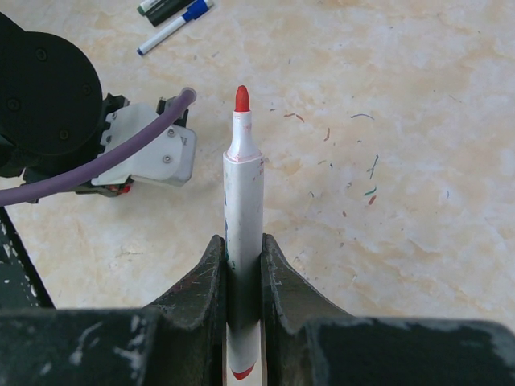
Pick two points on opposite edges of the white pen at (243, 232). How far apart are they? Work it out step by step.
Real span ≈ 1.2 cm
Endpoints: (225, 232), (262, 232)
Span in pixels = 262 - 225 = 37 px
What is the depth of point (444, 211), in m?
0.30
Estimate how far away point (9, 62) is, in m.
0.16
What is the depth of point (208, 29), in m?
0.42
